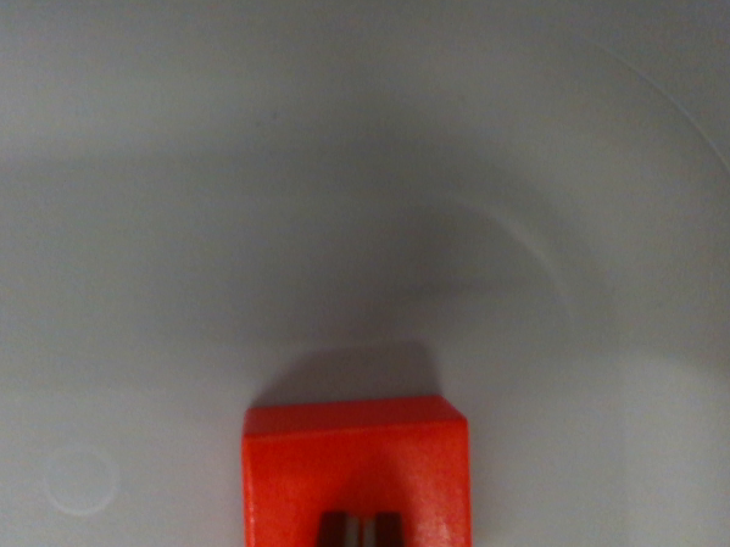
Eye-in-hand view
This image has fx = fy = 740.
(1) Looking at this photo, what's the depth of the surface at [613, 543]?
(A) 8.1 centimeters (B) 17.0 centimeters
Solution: (B) 17.0 centimeters
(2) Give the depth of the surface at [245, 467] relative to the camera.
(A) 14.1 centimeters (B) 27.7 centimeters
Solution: (A) 14.1 centimeters
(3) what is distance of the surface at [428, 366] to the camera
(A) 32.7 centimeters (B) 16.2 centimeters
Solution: (B) 16.2 centimeters
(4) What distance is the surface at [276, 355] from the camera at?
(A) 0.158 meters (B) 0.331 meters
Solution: (A) 0.158 meters
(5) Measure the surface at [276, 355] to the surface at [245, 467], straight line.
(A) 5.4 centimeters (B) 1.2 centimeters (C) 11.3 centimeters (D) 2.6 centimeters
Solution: (D) 2.6 centimeters
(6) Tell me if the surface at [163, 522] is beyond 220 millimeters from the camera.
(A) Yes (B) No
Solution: (B) No
